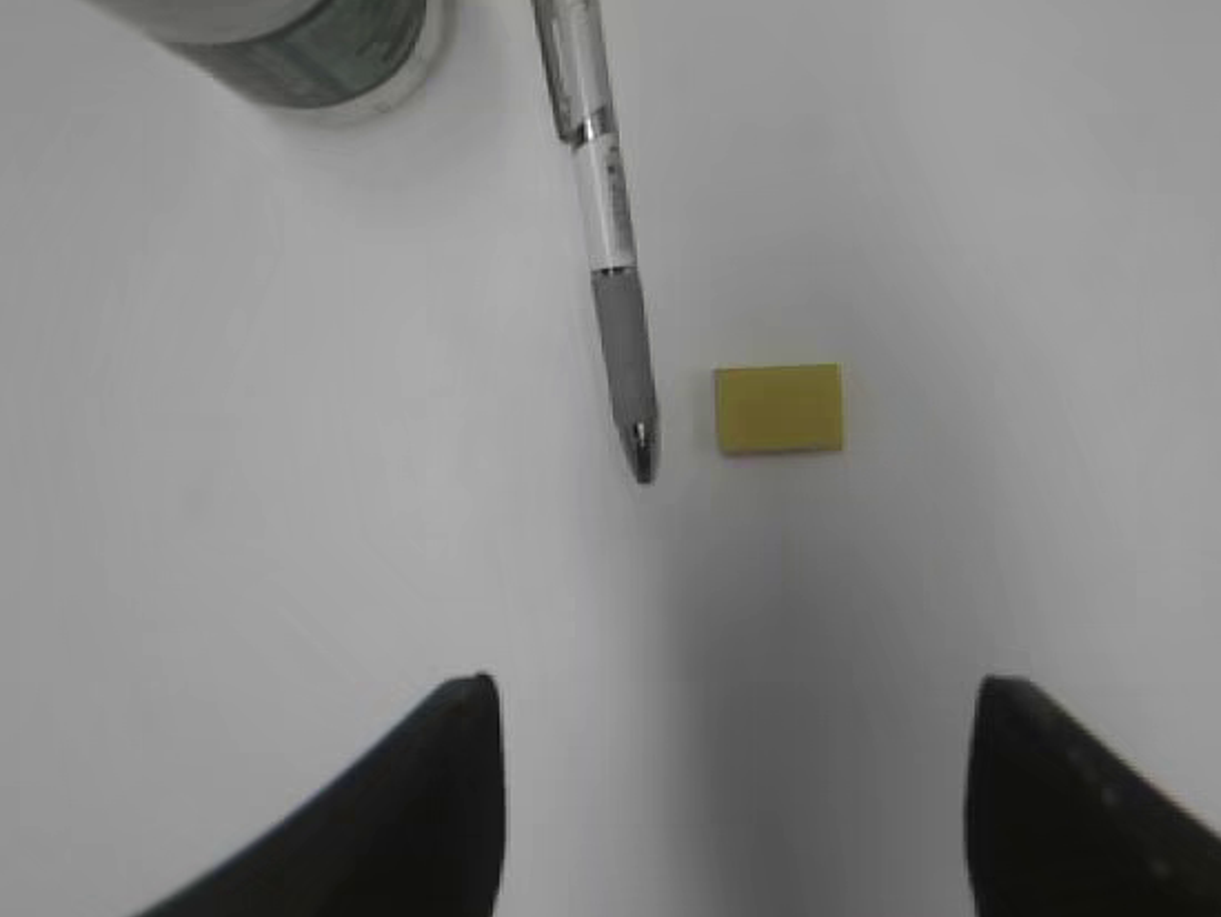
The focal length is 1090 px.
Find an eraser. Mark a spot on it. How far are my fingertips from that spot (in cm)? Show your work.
Where the fingertips would meet: at (731, 752), depth ~ 12.0 cm
Eraser: at (778, 407), depth ~ 27.4 cm
Forward = object depth - fingertip depth = 27.4 - 12.0 = 15.4 cm
Right of the fingertips ~ 1.5 cm
Down from the fingertips ~ -4.6 cm
Distance = sqrt(forward**2 + right**2 + down**2) = sqrt(15.4**2 + 1.5**2 + (-4.6)**2) = 16.1 cm
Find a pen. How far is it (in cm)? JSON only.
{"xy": [604, 218], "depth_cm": 27.1}
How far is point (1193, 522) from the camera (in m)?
0.291
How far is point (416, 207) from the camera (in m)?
0.277
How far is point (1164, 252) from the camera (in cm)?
28.6
